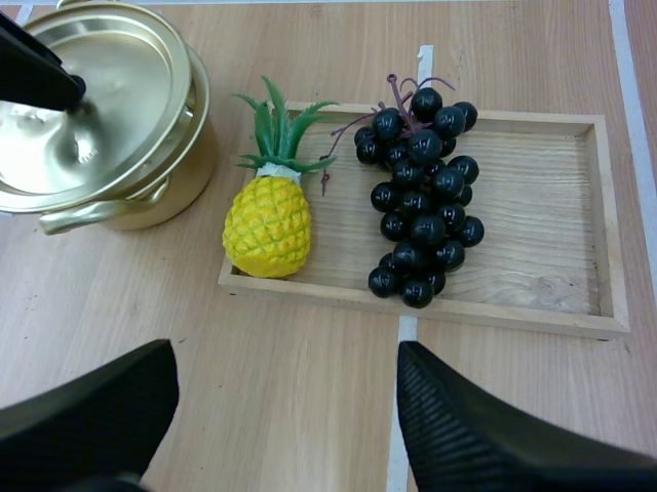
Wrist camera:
Question: Pixel (410, 85) and the pot at (154, 195): which one is nearer to the camera?
Answer: From the camera's viewpoint, the closer of pixel (410, 85) and the pot at (154, 195) is the pot at (154, 195).

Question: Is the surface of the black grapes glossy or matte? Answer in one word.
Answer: Glossy

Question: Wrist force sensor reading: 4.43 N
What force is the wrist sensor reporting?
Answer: 4.43 N

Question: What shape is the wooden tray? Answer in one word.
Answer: Rectangular

Question: If I'm looking through this camera, how far away is the tray at (539, 272)? No need to be exact.
Answer: Along the camera's viewing axis, the tray at (539, 272) is 27 centimetres out.

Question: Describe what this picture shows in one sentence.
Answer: A toy pineapple and a bunch of black grapes rest on a shallow wooden tray on a wooden table, with a gold-colored lidded pot to the left and black gripper fingers at the bottom.

Question: From where this photo was taken, how far away is the pineapple at (267, 223)? No need to be exact.
Answer: The pineapple at (267, 223) is at a depth of 24 centimetres.

